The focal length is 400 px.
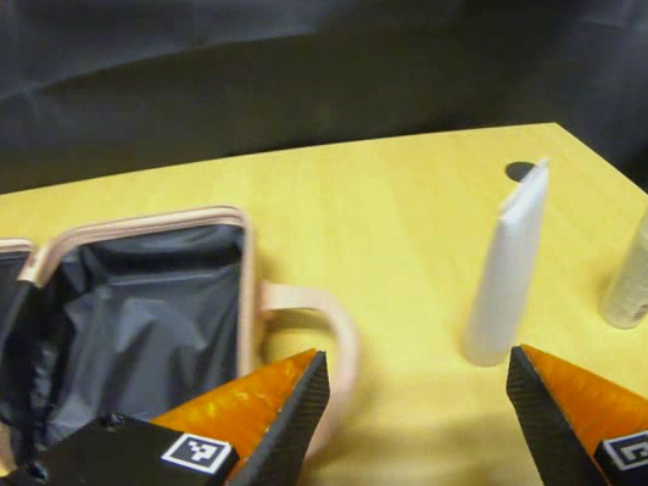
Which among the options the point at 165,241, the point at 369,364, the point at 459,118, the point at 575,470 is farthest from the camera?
the point at 459,118

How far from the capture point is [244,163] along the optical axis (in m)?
0.520

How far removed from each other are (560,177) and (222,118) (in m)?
0.455

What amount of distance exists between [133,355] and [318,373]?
21.6 centimetres

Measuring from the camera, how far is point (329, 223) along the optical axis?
0.409m

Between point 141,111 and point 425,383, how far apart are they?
0.499 m

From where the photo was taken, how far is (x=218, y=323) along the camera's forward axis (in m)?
0.300

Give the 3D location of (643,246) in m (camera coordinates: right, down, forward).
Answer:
(0.210, 0.011, 0.195)

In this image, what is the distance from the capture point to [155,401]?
0.246m

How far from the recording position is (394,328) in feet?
0.997

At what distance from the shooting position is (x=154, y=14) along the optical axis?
37.5cm

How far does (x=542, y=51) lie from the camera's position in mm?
412

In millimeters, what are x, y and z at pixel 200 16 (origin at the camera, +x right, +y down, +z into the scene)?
(-174, -298, 384)

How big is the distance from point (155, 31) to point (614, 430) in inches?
22.12

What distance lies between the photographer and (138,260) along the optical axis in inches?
13.34

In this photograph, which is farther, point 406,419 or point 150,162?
point 150,162

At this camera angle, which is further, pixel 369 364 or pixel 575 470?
pixel 369 364

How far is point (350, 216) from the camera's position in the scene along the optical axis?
1.359 ft

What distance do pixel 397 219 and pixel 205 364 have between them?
0.250 m

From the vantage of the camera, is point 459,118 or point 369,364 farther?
point 459,118

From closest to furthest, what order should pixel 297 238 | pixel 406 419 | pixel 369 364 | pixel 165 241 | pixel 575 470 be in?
pixel 575 470 → pixel 406 419 → pixel 369 364 → pixel 165 241 → pixel 297 238

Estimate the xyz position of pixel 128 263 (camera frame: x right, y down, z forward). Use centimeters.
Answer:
(-19.1, 2.8, 34.2)

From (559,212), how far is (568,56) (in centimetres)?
28.5
